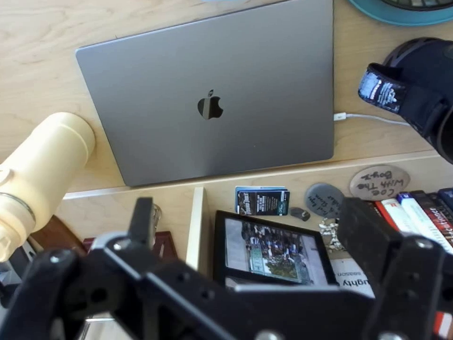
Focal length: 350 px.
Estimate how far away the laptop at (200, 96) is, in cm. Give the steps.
Real size ≈ 35.1 cm
Edge pixels: (98, 114), (333, 75)
Size in pixels = √((333 − 98)² + (114 − 75)²) = 238 px
Distance = focal length × real size / size in pixels = 350 × 35.1 / 238 = 51.6 cm
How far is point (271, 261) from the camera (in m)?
0.563
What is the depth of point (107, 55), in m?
0.492
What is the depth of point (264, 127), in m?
0.535
